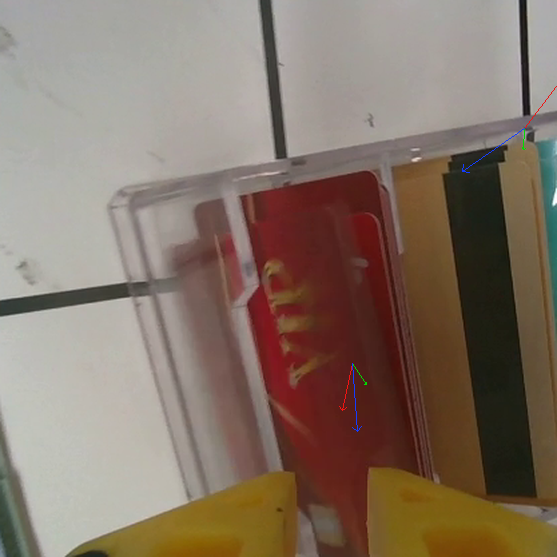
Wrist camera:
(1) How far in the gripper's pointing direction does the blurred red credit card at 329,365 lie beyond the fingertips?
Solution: Approximately 34 mm
